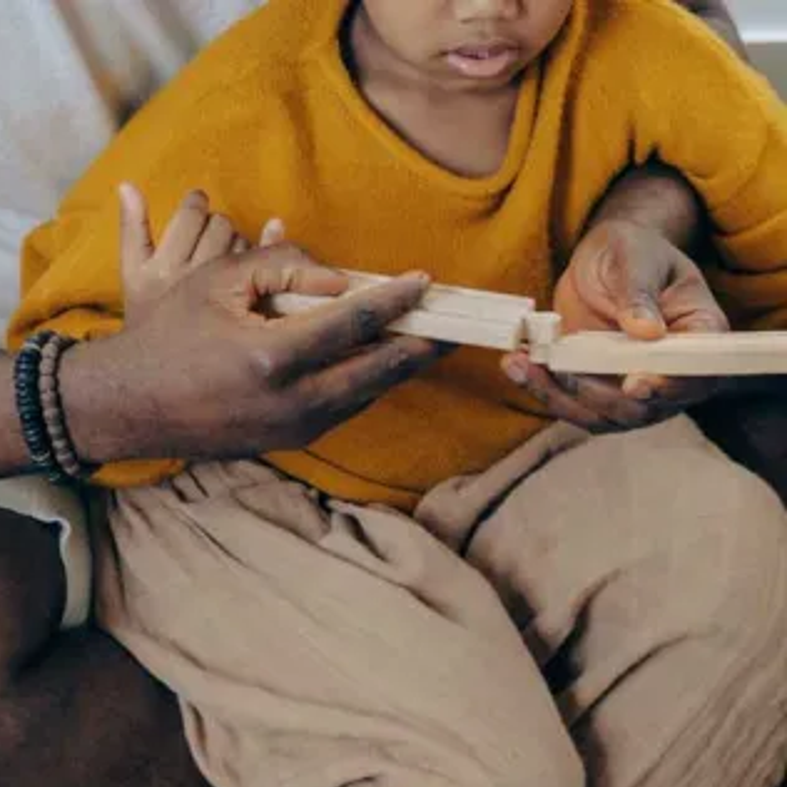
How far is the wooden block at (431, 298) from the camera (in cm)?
121.9
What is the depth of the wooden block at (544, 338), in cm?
121.4
